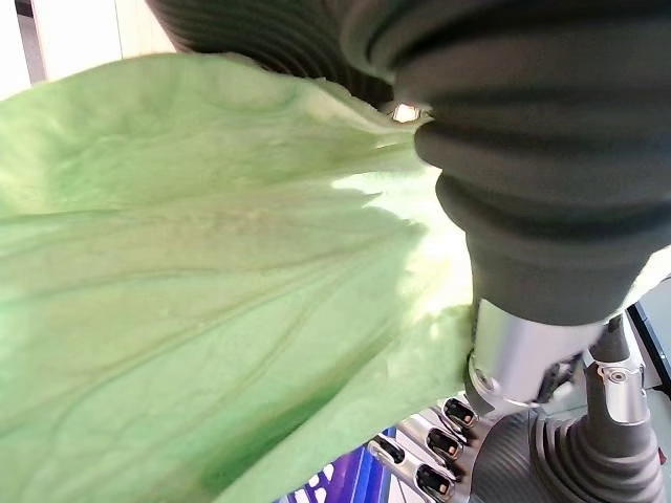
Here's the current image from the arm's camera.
Please verify whether the lens is less than 8 in from the spot at (50, 452).
A) Yes B) No
A) Yes

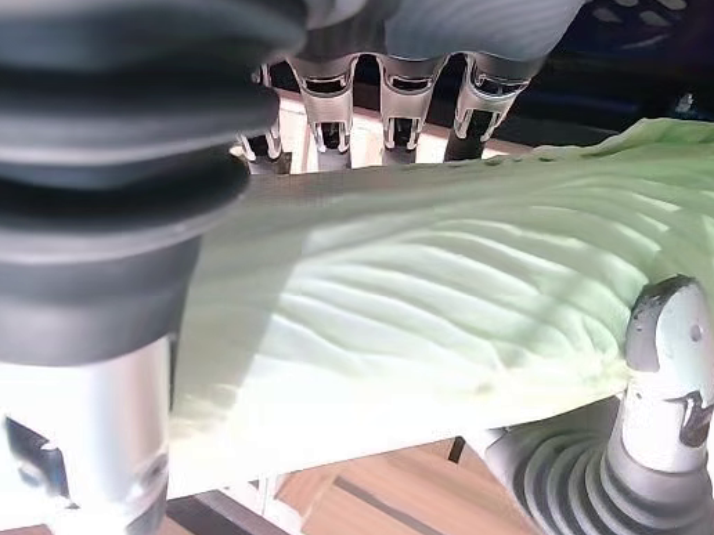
Please verify whether the lens is less than 2 in from the spot at (29, 429).
A) Yes B) No
B) No

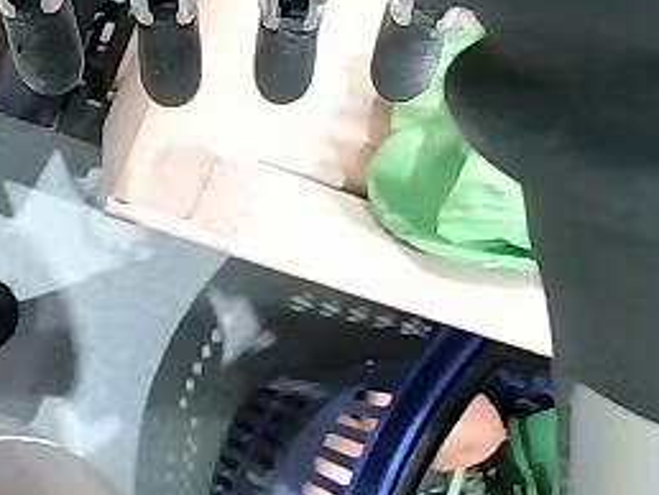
Please verify whether the lens is less than 10 in from the spot at (77, 414).
A) Yes B) No
B) No

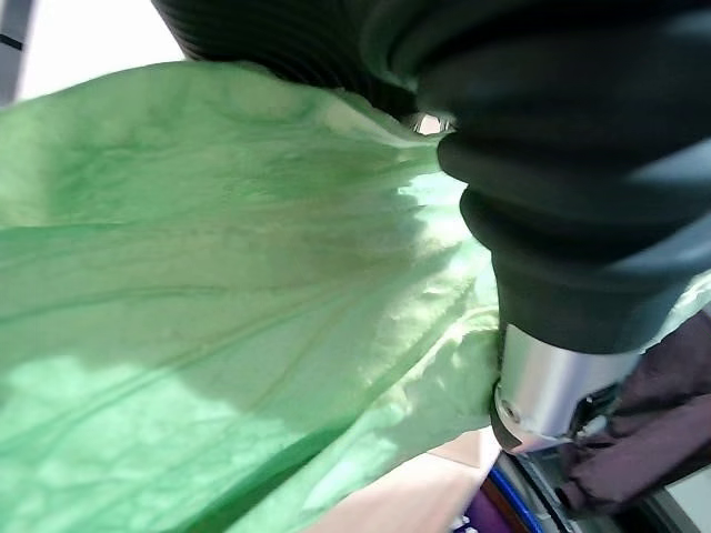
Please verify whether the lens is less than 2.7 in from the spot at (353, 464).
A) No B) Yes
A) No

